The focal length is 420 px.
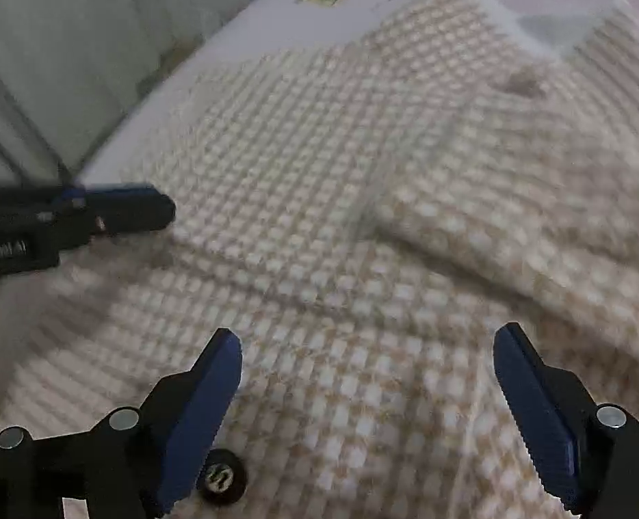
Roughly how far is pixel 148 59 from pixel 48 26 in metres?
0.461

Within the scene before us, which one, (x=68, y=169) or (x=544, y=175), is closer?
(x=544, y=175)

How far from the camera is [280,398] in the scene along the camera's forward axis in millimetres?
159

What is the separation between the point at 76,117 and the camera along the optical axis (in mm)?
1137

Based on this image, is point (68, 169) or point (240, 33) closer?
point (240, 33)

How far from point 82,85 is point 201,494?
1.369m

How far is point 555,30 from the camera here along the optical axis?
0.231 m

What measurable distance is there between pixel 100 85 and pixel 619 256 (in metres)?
1.467

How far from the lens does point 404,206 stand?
0.564 ft

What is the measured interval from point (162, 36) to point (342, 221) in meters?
1.561

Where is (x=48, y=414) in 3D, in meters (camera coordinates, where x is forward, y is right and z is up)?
(0.185, -0.151, -0.087)

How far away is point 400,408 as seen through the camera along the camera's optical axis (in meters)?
0.143

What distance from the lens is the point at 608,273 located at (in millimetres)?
132

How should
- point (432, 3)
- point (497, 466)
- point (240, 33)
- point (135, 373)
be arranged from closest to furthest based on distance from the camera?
1. point (497, 466)
2. point (135, 373)
3. point (432, 3)
4. point (240, 33)

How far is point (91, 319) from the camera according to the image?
0.213 metres

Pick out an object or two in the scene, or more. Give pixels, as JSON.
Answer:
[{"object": "coat", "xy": [358, 188]}]

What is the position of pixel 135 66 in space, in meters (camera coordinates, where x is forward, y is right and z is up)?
(1.287, -0.680, 0.668)

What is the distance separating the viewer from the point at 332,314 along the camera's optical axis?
0.172 meters
